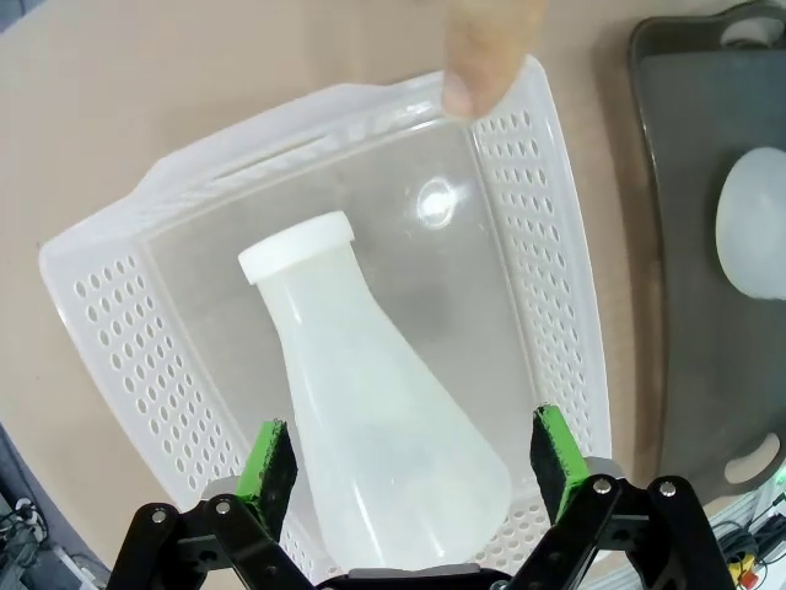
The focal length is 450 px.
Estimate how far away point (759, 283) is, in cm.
22.2
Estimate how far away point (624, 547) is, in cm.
8.9
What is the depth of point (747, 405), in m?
0.302
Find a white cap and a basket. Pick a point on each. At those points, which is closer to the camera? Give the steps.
White cap: at (315, 236), depth ~ 17.5 cm
Basket: at (464, 215), depth ~ 22.8 cm
Compare the depths: 17.5 < 22.8
Closer: white cap
